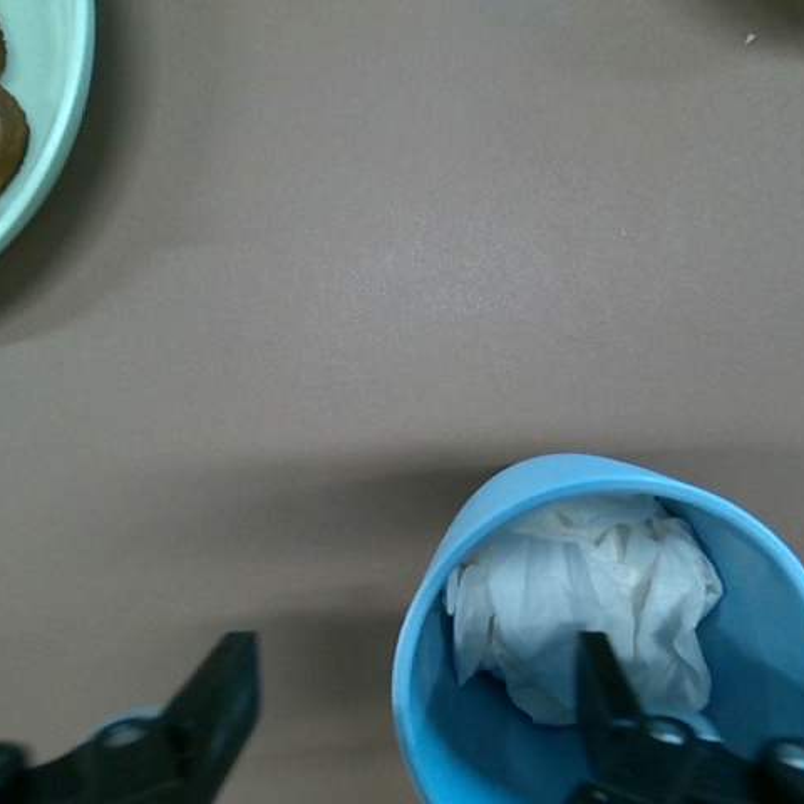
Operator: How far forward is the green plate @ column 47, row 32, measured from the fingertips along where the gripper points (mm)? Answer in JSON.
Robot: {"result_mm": 50}
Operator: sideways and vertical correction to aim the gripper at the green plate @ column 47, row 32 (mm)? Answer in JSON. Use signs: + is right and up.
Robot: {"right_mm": -117, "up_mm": 175}
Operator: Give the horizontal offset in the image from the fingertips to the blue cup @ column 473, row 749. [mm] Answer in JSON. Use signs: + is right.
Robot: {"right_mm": 14}
